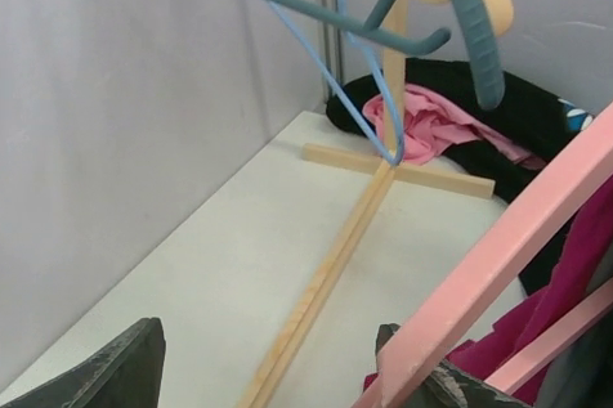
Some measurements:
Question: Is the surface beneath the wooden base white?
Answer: Yes, the surface beneath the wooden base is white.

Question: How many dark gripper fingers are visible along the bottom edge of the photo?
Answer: Two dark gripper fingers are visible.

Question: How far must the jaws travel forward to reach the level of the wooden slat at (303, 315)? Round it.
Answer: Counting only the direction the gripper points, the wooden slat at (303, 315) is ahead of the jaw tips by 0.25 m.

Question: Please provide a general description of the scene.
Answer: A wooden stand rests on a white surface beside pale grey walls, with blue and grey-green hangers at the top of the view. Black, pink and magenta fabrics lie towards the back and right. A pink bar held by a dark gripper crosses the right side of the foreground.

Question: Looking at the gripper, is the wooden slat at (303, 315) off to its left or its right?
Answer: Measured against the claw, the wooden slat at (303, 315) lies right.

